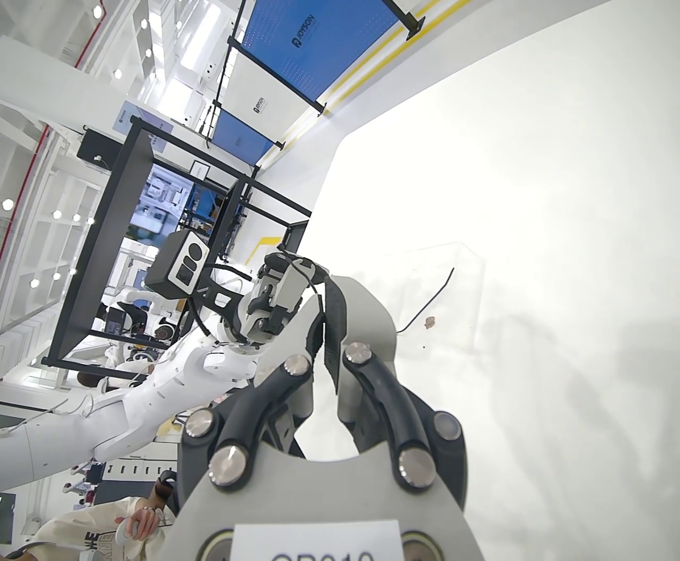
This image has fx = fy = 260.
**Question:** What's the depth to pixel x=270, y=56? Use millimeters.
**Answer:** 2111 mm.

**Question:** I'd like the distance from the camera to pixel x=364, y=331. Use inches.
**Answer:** 3.5 in.

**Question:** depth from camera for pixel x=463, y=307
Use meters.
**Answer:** 0.245 m.

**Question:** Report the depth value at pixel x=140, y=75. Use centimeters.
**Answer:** 322.6 cm.

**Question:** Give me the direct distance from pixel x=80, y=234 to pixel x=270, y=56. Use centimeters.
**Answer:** 333.5 cm.

